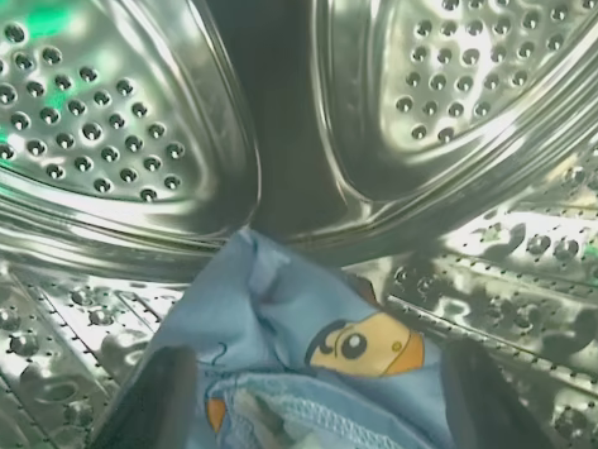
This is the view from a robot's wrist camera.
Input: Estimate the camera's range to pixel (400, 51).
A. 33.0cm B. 65.0cm
Output: A. 33.0cm
Input: Estimate the camera's range to pixel (440, 105).
A. 15.8cm B. 33.6cm
Output: B. 33.6cm
Input: Estimate the camera's range to pixel (548, 86).
A. 4.1cm B. 15.8cm C. 8.1cm D. 31.1cm
Output: D. 31.1cm
Input: Estimate the camera's range to pixel (582, 197).
A. 46.7cm B. 11.1cm C. 17.9cm D. 28.9cm
Output: D. 28.9cm
Input: Estimate the camera's range to pixel (411, 4).
A. 32.1cm B. 90.1cm C. 45.2cm D. 63.8cm
Output: A. 32.1cm
